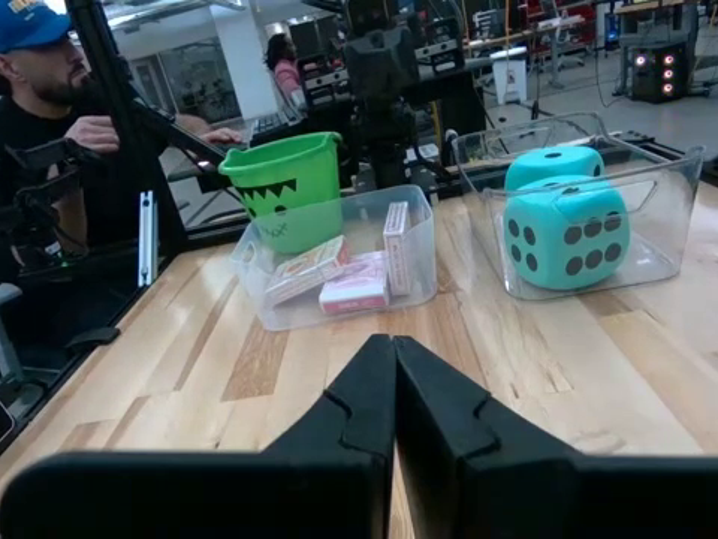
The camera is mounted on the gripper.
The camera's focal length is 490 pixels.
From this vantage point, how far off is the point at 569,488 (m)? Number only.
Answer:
0.037
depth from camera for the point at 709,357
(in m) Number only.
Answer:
0.333
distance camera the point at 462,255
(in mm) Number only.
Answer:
555
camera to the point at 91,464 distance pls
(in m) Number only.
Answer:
0.034
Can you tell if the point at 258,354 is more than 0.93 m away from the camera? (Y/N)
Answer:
N.
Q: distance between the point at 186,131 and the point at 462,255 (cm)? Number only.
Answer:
47.9
